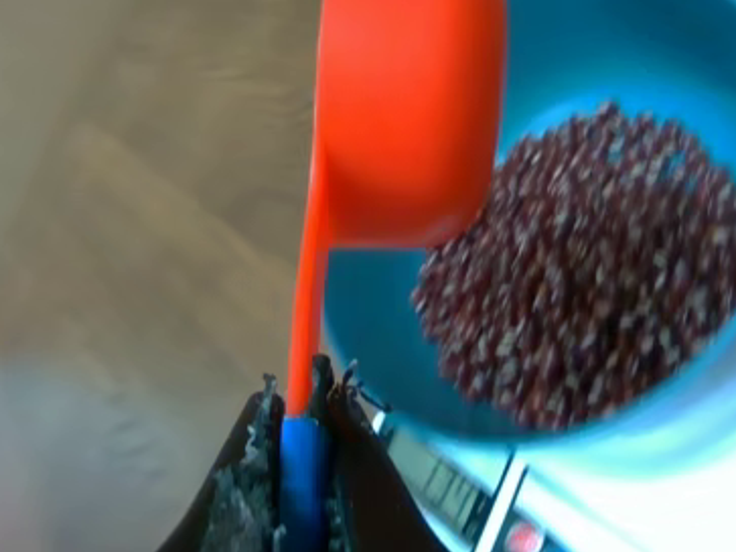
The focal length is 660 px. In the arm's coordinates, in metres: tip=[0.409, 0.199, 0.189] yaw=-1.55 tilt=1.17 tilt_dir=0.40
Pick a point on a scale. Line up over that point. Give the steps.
Scale: pixel (678, 488)
Where the gripper would land: (690, 540)
Offset right in the picture ≈ 0.001 m
Offset up in the picture ≈ 0.015 m
Picture right, in the arm's axes = (cos(yaw), sin(yaw)) = (cos(-1.55), sin(-1.55)) = (0.021, -1.000)
Picture up, in the arm's axes = (-sin(yaw), cos(yaw)) = (1.000, 0.021)
Move = offset right * picture right + offset up * picture up = 0.001 * (0.021, -1.000) + 0.015 * (1.000, 0.021) = (0.015, -0.001) m
Goal = tip + move = (0.409, 0.199) + (0.015, -0.001) = (0.424, 0.198) m
Length of the move = sqrt(0.015^2 + (-0.001)^2) = 0.015 m
Lined up to begin with (within 0.02 m)? 0.015 < 0.02, so yes
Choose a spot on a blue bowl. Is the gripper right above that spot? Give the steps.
Blue bowl: pixel (637, 31)
Where the gripper would land: (690, 540)
Offset right in the picture ≈ 0.042 m, ignoring height (the point only appears left of the landing spot because of the viewpoint)
Offset up in the picture ≈ 0.154 m
Picture right, in the arm's axes = (cos(yaw), sin(yaw)) = (cos(-1.55), sin(-1.55)) = (0.021, -1.000)
Picture up, in the arm's axes = (-sin(yaw), cos(yaw)) = (1.000, 0.021)
Move = offset right * picture right + offset up * picture up = 0.042 * (0.021, -1.000) + 0.154 * (1.000, 0.021) = (0.155, -0.039) m
Goal = tip + move = (0.409, 0.199) + (0.155, -0.039) = (0.564, 0.160) m
Length of the move = sqrt(0.155^2 + (-0.039)^2) = 0.160 m
Lined up (within 0.02 m)? 0.160 >= 0.02, so no
